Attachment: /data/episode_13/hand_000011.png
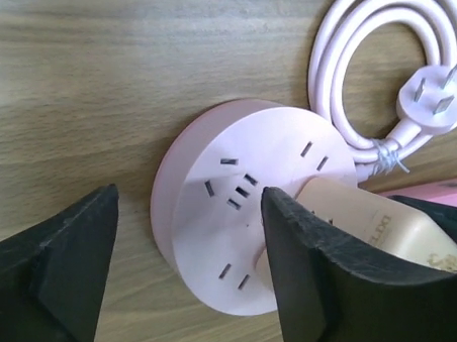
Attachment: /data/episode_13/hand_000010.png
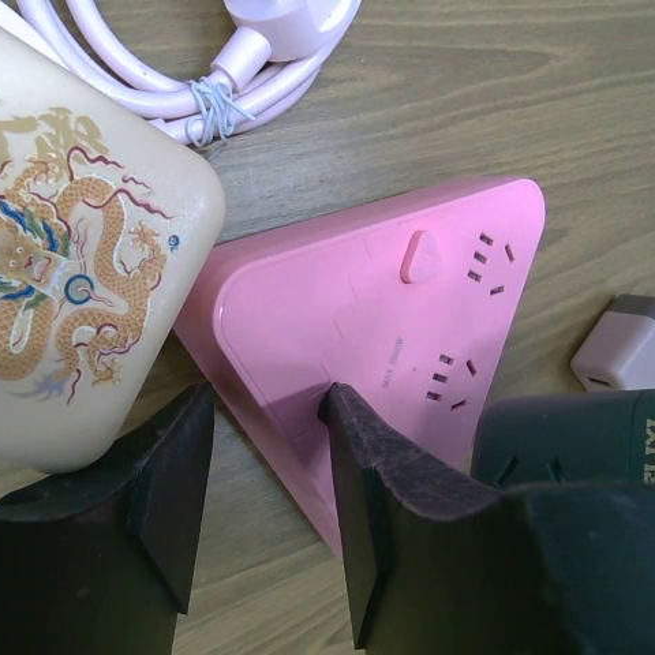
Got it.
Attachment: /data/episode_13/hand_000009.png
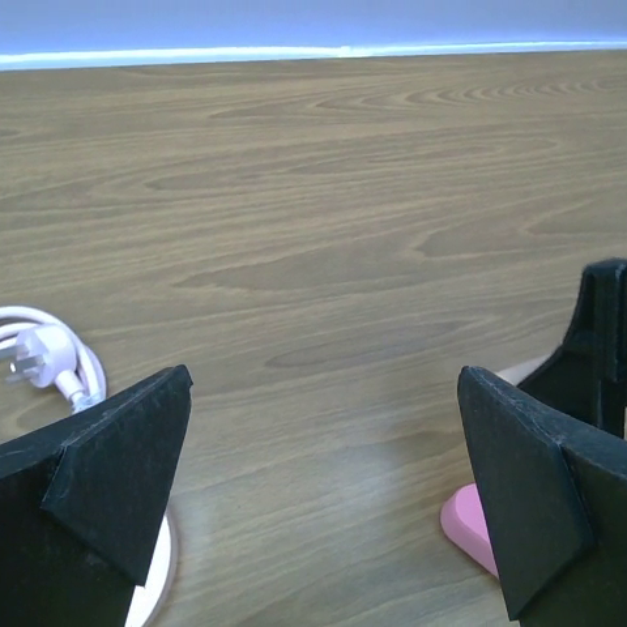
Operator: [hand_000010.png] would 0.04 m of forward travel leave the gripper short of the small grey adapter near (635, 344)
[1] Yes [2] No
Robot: 1
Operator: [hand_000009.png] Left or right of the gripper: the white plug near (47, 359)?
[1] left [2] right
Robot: 1
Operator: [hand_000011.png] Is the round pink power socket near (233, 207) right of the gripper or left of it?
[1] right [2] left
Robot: 1
